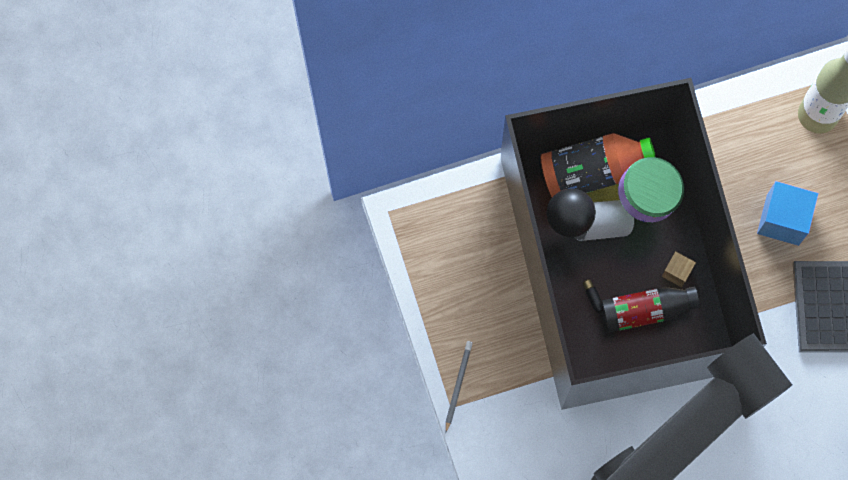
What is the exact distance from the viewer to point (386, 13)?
230.4 cm

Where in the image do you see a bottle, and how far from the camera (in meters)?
(593, 163), 2.167 meters

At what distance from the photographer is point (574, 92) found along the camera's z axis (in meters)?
2.889

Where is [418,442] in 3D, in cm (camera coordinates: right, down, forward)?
(-1.0, 37.1, 288.2)

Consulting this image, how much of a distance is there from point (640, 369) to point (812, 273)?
352 mm

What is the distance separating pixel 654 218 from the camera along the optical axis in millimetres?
2136

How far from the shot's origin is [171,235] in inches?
118.10

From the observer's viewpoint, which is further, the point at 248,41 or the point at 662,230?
the point at 248,41

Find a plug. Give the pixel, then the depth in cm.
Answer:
(593,296), 220.8 cm

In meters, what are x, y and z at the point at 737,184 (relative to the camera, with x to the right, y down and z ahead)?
(0.454, -0.080, 2.274)

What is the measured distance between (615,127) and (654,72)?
2.343ft

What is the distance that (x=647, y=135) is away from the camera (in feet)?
7.526

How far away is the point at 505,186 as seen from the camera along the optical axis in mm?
2276

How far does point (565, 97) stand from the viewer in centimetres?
289.9

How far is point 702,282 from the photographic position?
222.9 cm

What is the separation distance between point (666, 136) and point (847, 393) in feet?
1.466

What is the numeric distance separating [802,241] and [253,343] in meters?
1.119

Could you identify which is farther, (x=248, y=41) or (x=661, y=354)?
(x=248, y=41)

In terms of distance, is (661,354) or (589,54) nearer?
(661,354)
